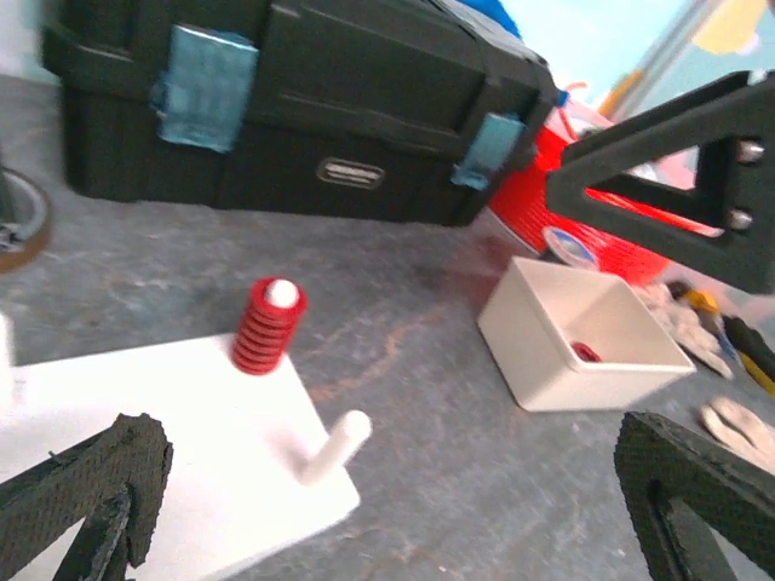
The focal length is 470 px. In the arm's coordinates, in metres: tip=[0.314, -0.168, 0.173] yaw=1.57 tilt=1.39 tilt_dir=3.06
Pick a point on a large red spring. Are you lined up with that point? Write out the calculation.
Large red spring: pixel (269, 327)
Going straight down, the gripper lands: below the picture
Offset right in the picture ≈ -0.032 m
Offset up in the picture ≈ 0.134 m
Picture right, in the arm's axes = (cos(yaw), sin(yaw)) = (cos(1.57), sin(1.57)) = (0.001, 1.000)
Picture up, in the arm's axes = (-sin(yaw), cos(yaw)) = (-1.000, 0.001)
Move = offset right * picture right + offset up * picture up = -0.032 * (0.001, 1.000) + 0.134 * (-1.000, 0.001) = (-0.134, -0.032) m
Goal = tip + move = (0.314, -0.168) + (-0.134, -0.032) = (0.180, -0.200) m
Length of the move = sqrt((-0.134)^2 + (-0.032)^2) = 0.138 m
Lined up (within 0.02 m)? 0.138 >= 0.02, so no
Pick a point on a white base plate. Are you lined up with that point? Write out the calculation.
White base plate: pixel (220, 462)
Going straight down, the gripper lands: below the picture
Offset right in the picture ≈ -0.033 m
Offset up in the picture ≈ 0.078 m
Picture right, in the arm's axes = (cos(yaw), sin(yaw)) = (cos(1.57), sin(1.57)) = (0.001, 1.000)
Picture up, in the arm's axes = (-sin(yaw), cos(yaw)) = (-1.000, 0.001)
Move = offset right * picture right + offset up * picture up = -0.033 * (0.001, 1.000) + 0.078 * (-1.000, 0.001) = (-0.078, -0.033) m
Goal = tip + move = (0.314, -0.168) + (-0.078, -0.033) = (0.236, -0.201) m
Length of the move = sqrt((-0.078)^2 + (-0.033)^2) = 0.085 m
Lined up (within 0.02 m)? 0.085 >= 0.02, so no
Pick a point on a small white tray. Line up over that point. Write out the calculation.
Small white tray: pixel (630, 381)
Going straight down, the gripper lands: below the picture
Offset right in the picture ≈ 0.246 m
Offset up in the picture ≈ 0.202 m
Picture right, in the arm's axes = (cos(yaw), sin(yaw)) = (cos(1.57), sin(1.57)) = (0.001, 1.000)
Picture up, in the arm's axes = (-sin(yaw), cos(yaw)) = (-1.000, 0.001)
Move = offset right * picture right + offset up * picture up = 0.246 * (0.001, 1.000) + 0.202 * (-1.000, 0.001) = (-0.202, 0.246) m
Goal = tip + move = (0.314, -0.168) + (-0.202, 0.246) = (0.112, 0.078) m
Length of the move = sqrt((-0.202)^2 + 0.246^2) = 0.318 m
Lined up already (within 0.02 m)? 0.318 >= 0.02, so no
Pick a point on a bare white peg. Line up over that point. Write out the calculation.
Bare white peg: pixel (336, 446)
Going straight down, the gripper lands: below the picture
Offset right in the picture ≈ 0.012 m
Offset up in the picture ≈ 0.072 m
Picture right, in the arm's axes = (cos(yaw), sin(yaw)) = (cos(1.57), sin(1.57)) = (0.001, 1.000)
Picture up, in the arm's axes = (-sin(yaw), cos(yaw)) = (-1.000, 0.001)
Move = offset right * picture right + offset up * picture up = 0.012 * (0.001, 1.000) + 0.072 * (-1.000, 0.001) = (-0.072, 0.012) m
Goal = tip + move = (0.314, -0.168) + (-0.072, 0.012) = (0.242, -0.156) m
Length of the move = sqrt((-0.072)^2 + 0.012^2) = 0.073 m
Lined up already (within 0.02 m)? 0.073 >= 0.02, so no
